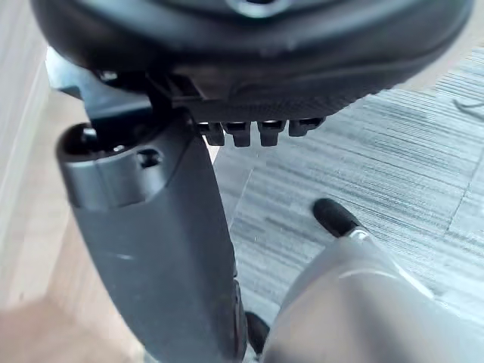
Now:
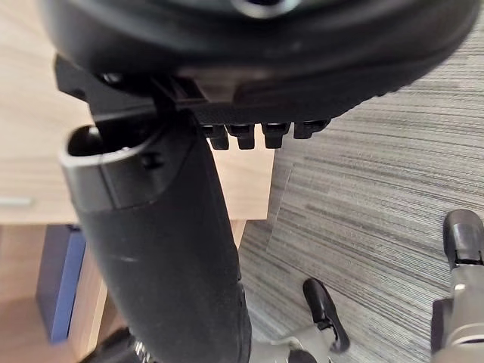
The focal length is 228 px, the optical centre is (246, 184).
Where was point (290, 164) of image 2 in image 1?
[249, 169]
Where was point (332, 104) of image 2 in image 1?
on the gripper
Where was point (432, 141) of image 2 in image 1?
[398, 165]
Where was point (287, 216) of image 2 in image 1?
[242, 228]
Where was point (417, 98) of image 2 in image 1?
[389, 120]
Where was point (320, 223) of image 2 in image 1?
[280, 239]
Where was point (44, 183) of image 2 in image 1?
out of view
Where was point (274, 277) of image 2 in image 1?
hidden
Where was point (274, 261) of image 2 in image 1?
hidden
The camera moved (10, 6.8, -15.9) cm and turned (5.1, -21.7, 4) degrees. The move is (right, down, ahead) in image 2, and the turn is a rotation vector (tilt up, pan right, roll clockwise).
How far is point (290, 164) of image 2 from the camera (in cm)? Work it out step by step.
Match in image 1: (249, 169)
Lens distortion: small
Corrected for the turn = (249, 169) rotated by (-5.1, 21.7, -4) degrees = (340, 186)
Disparity in x = 340 - 290 = 50 px
Pixels from centre = 340 - 246 = 94 px
Depth = (focal length * move right - pixels from centre * move ahead) / disparity = (228 * 10 - 94 * (-15.9)) / 50 = (2280 - (-1494.6)) / 50 = 3774.6 / 50 = 75.5 cm
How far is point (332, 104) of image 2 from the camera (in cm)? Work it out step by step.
Match in image 1: it moves with the camera, so can't triangulate
Estimated depth ~ 6.3 cm
